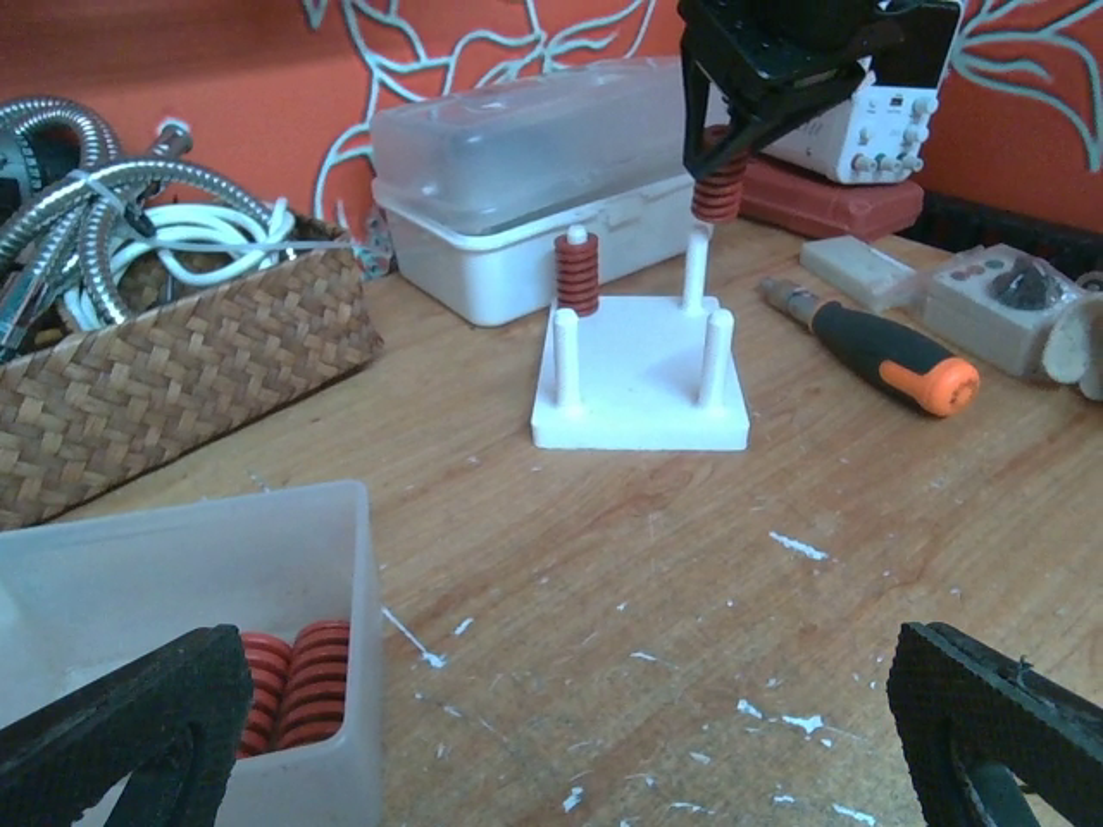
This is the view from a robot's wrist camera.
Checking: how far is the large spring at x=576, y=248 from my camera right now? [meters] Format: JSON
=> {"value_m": 0.443}
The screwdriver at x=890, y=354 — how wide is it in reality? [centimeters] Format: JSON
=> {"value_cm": 3.4}
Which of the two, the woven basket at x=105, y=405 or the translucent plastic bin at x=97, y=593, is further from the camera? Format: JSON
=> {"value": "woven basket"}
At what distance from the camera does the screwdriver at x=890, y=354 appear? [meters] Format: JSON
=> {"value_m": 0.394}
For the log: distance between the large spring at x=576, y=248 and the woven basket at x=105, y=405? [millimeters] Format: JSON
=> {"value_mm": 283}
